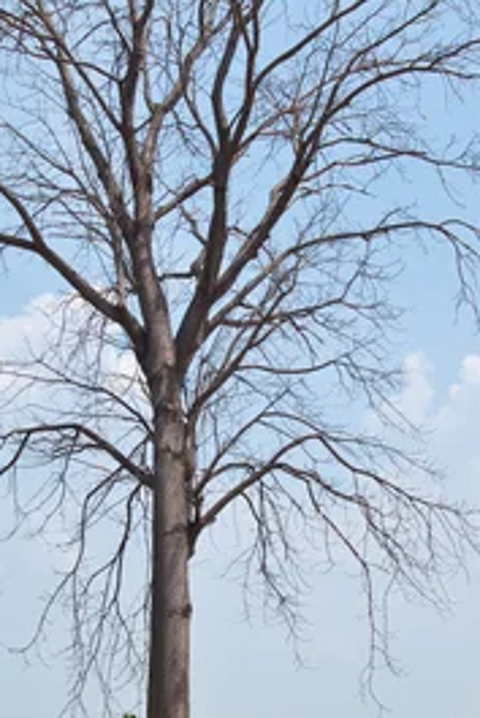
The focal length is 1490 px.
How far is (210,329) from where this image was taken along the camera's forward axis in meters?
17.2

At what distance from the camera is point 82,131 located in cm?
1741

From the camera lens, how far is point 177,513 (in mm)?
16001

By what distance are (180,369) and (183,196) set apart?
254 cm

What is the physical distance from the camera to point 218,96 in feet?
55.7

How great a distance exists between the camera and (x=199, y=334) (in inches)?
668

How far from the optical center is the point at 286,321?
1756 centimetres

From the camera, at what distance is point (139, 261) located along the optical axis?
55.8ft

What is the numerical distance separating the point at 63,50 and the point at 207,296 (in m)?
3.24

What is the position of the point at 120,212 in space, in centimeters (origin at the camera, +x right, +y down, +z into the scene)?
(-139, -171, 1734)

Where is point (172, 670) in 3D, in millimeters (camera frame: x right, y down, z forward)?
(-710, 3256, 15537)

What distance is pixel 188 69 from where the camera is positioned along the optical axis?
17.7 m

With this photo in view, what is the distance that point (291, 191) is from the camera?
1708cm

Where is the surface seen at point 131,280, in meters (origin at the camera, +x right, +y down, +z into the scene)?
(-1.27, -0.93, 17.46)

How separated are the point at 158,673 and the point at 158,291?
14.1 ft
